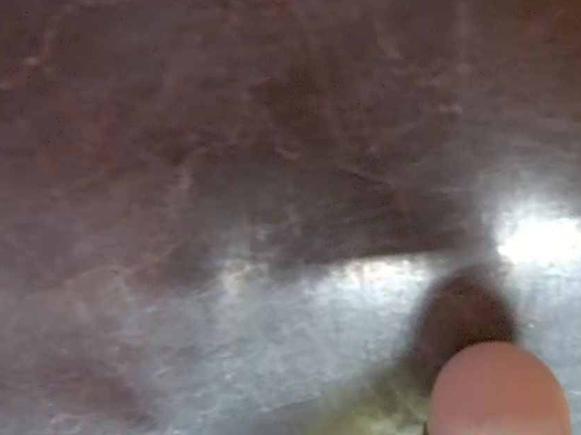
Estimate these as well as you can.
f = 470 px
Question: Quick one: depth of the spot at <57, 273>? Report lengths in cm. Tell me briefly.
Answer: About 9.2 centimeters from the camera.

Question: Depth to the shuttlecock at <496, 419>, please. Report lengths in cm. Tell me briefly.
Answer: 8.1 centimeters.

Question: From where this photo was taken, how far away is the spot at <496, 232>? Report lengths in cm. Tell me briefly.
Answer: Somewhere near 8.2 centimeters.

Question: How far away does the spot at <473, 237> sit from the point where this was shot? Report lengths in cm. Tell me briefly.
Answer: 8.3 centimeters.

